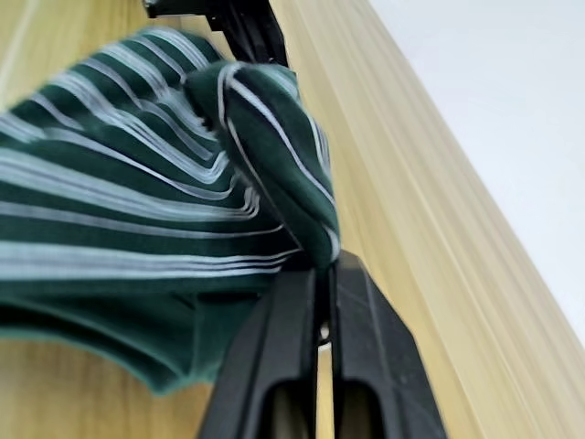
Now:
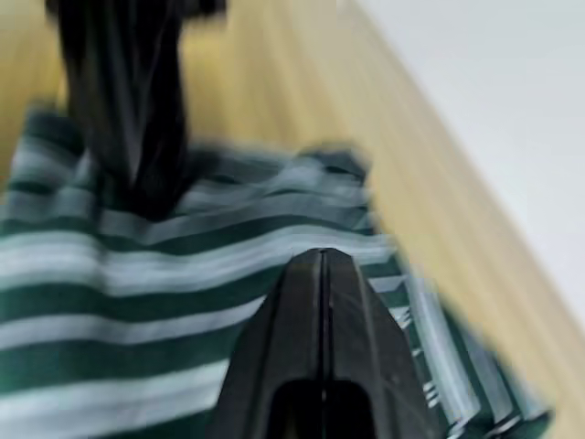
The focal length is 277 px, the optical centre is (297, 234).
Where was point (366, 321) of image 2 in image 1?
on the gripper
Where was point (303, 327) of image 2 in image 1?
on the gripper
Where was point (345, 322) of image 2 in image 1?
on the gripper
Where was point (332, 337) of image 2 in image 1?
on the gripper
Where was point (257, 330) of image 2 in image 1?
on the gripper
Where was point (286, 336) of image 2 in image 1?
on the gripper
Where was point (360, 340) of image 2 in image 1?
on the gripper
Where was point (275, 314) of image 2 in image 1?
on the gripper
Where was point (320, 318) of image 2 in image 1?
on the gripper
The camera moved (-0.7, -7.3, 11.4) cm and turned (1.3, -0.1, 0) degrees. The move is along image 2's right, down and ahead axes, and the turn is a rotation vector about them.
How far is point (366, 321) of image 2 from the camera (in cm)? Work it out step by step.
In image 1: it moves with the camera, so can't triangulate
Depth ≈ 6.2 cm
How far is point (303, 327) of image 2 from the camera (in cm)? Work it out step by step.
In image 1: it moves with the camera, so can't triangulate
Depth ≈ 6.0 cm
